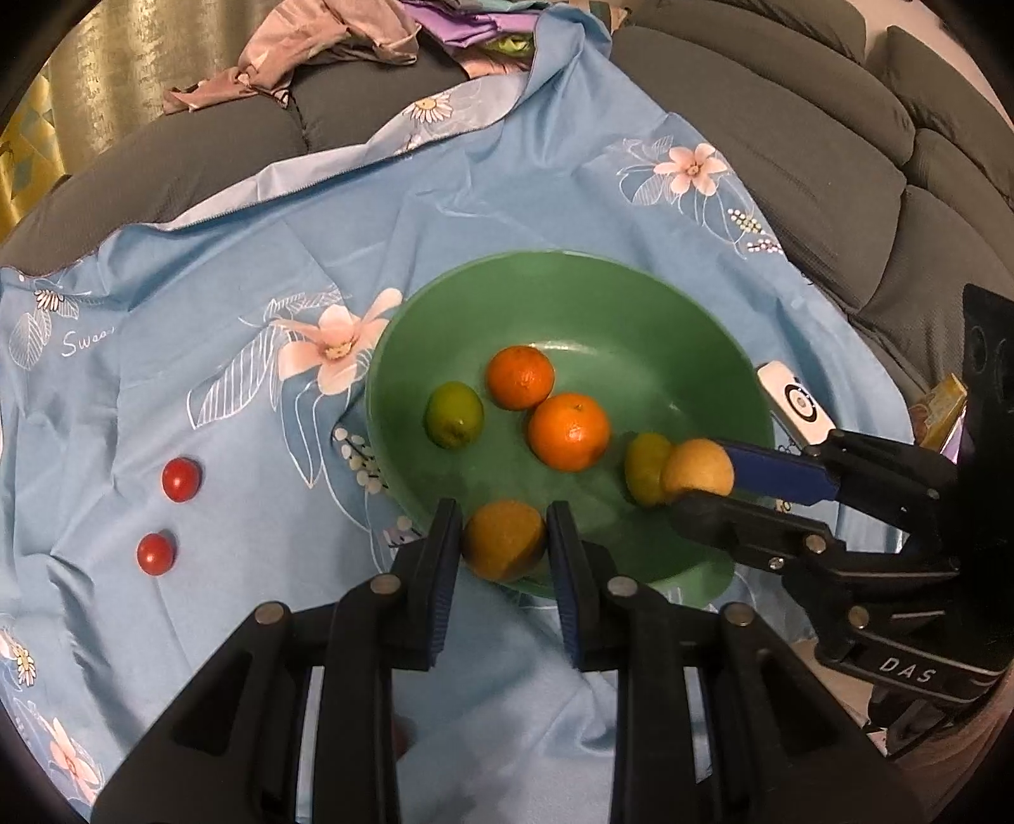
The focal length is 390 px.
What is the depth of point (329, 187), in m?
0.404
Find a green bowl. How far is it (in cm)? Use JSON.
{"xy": [634, 304], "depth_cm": 24.3}
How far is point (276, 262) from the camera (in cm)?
31.9
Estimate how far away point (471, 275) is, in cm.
21.9
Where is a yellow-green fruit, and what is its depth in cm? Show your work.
Pixel: (644, 469)
Edge pixels: (640, 506), (651, 432)
Size in the image = √((651 − 640)² + (506 − 432)²) = 75 px
Actual size ≈ 4.3 cm
Distance = focal length × actual size ÷ size in the image = 390 × 4.3 ÷ 75 = 22.4 cm
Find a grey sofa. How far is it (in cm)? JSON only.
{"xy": [791, 146], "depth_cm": 40.9}
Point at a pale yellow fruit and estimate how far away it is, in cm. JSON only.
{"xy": [697, 473], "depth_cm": 11.5}
